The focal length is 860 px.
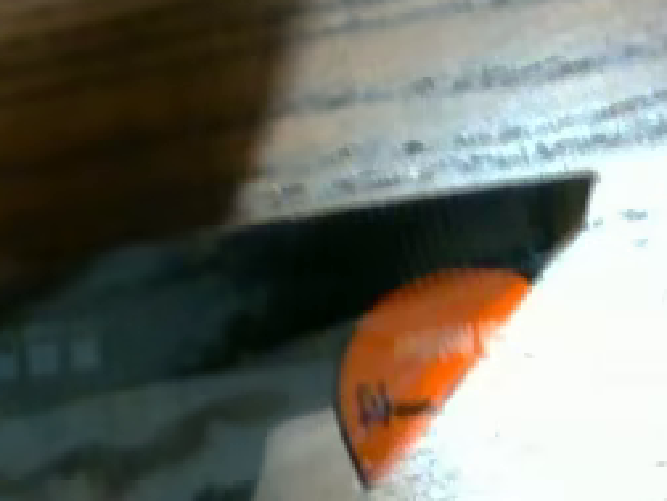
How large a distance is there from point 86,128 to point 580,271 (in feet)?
0.21

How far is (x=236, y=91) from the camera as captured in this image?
0.09m

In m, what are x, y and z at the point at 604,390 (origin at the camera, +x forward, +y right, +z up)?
(0.124, 0.036, -0.019)

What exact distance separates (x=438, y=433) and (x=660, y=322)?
0.03 metres

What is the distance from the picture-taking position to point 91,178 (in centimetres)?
8.9

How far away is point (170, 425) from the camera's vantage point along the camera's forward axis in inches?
2.98

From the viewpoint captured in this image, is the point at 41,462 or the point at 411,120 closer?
the point at 41,462

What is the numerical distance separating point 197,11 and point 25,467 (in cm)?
4.7

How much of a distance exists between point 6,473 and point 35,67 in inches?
1.56

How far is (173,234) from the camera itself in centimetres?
9.5

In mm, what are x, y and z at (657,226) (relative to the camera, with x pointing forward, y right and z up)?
(114, 39, 3)

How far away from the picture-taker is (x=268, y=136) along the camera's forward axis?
3.68 inches

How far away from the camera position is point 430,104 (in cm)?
9.8

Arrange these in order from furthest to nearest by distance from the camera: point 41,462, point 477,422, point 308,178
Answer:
1. point 477,422
2. point 308,178
3. point 41,462

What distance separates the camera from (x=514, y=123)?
102 millimetres

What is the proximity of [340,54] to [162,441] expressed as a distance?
1.74 inches

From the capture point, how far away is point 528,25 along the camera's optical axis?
0.10 metres

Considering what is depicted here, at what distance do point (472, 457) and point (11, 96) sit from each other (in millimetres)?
78

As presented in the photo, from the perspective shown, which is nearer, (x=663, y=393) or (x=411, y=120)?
(x=411, y=120)

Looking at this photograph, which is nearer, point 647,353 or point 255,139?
point 255,139

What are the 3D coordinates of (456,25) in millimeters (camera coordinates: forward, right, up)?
(95, 12, 24)

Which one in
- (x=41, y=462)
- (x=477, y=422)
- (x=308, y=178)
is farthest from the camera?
(x=477, y=422)

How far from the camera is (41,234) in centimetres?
9.0
